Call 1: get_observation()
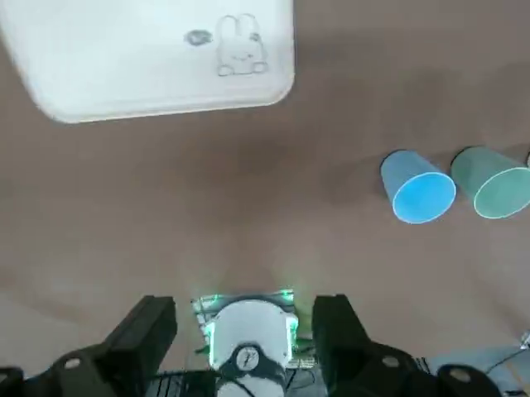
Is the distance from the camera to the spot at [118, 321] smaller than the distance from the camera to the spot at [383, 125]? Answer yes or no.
No.

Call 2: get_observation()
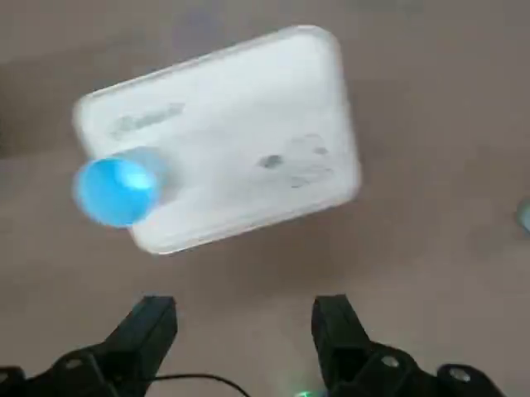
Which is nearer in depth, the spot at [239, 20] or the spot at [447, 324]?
The spot at [239, 20].

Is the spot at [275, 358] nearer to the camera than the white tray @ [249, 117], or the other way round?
The white tray @ [249, 117].

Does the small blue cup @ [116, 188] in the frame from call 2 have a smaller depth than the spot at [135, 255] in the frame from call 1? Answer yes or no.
Yes.

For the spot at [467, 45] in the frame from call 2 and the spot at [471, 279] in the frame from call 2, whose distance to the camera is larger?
The spot at [471, 279] in the frame from call 2.

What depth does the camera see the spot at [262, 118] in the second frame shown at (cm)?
38.9 cm.

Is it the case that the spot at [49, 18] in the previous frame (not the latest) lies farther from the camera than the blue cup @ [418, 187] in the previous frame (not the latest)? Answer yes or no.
No.

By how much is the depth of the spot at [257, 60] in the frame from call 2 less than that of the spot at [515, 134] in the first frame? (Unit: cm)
7.4 cm.

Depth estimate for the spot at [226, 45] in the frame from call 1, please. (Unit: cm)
36.1 cm.

